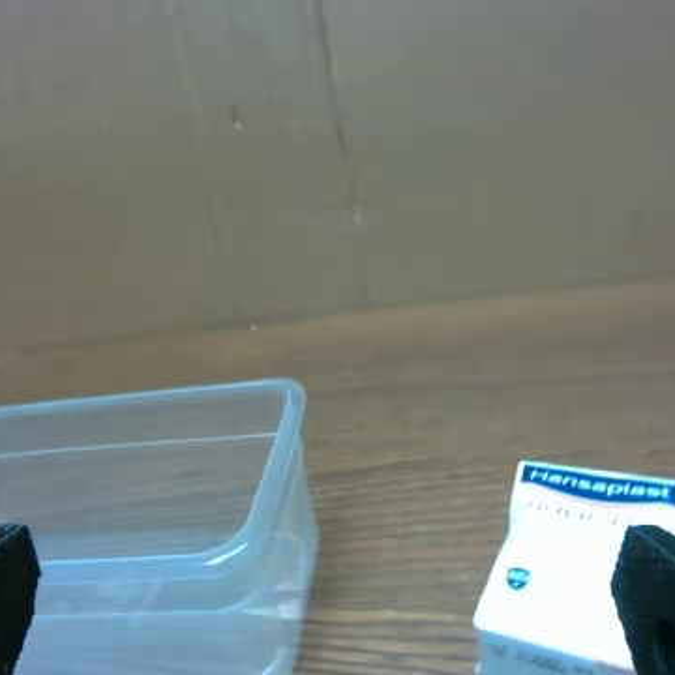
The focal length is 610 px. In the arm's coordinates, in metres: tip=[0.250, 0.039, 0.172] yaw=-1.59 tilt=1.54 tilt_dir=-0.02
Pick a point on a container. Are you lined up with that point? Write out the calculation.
Container: at (149, 479)
Where the gripper would land if it went straight down: below the image
Gap right in the image ≈ -0.137 m
Gap up in the image ≈ 0.228 m
Image right, in the arm's axes = (cos(yaw), sin(yaw)) = (cos(-1.59), sin(-1.59)) = (-0.019, -1.000)
Image up, in the arm's axes = (-sin(yaw), cos(yaw)) = (1.000, -0.019)
Move = gap right * image right + gap up * image up = -0.137 * (-0.019, -1.000) + 0.228 * (1.000, -0.019) = (0.231, 0.133) m
Goal = tip + move = (0.250, 0.039) + (0.231, 0.133) = (0.481, 0.172) m
Distance to move = sqrt(0.231^2 + 0.133^2) = 0.267 m
Lined up (within 0.02 m)? 0.267 >= 0.02, so no
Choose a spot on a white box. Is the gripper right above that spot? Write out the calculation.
White box: at (550, 629)
Where the gripper would land if it went straight down: below the image
Gap right in the image ≈ 0.062 m
Gap up in the image ≈ 0.092 m
Image right, in the arm's axes = (cos(yaw), sin(yaw)) = (cos(-1.59), sin(-1.59)) = (-0.019, -1.000)
Image up, in the arm's axes = (-sin(yaw), cos(yaw)) = (1.000, -0.019)
Move = gap right * image right + gap up * image up = 0.062 * (-0.019, -1.000) + 0.092 * (1.000, -0.019) = (0.091, -0.064) m
Goal = tip + move = (0.250, 0.039) + (0.091, -0.064) = (0.341, -0.025) m
Distance to move = sqrt(0.091^2 + (-0.064)^2) = 0.111 m
Lined up (within 0.02 m)? 0.111 >= 0.02, so no
